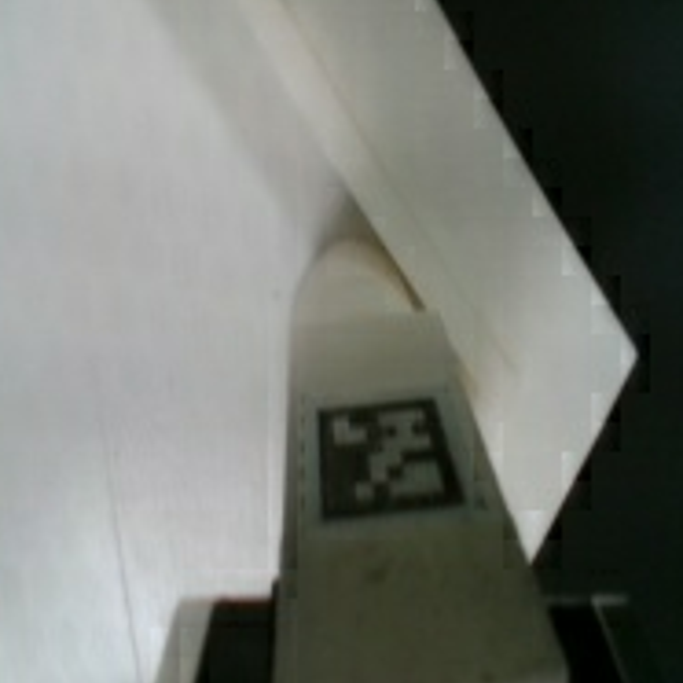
Between the spot at (240, 214) and the leg @ (479, 192), the one that lies farther from the camera is the spot at (240, 214).
The camera's distance to the spot at (629, 145) comes out to 15.0 centimeters.
Out of the spot at (633, 207) and the spot at (398, 207), the one further from the camera is the spot at (633, 207).
In the depth comparison of the spot at (258, 5) and the spot at (218, 134), the closer one is the spot at (258, 5).
In this image, the depth of the spot at (475, 211) is roughly 12.1 centimeters.
The spot at (218, 134) and the leg @ (479, 192) are 6.2 centimeters apart.
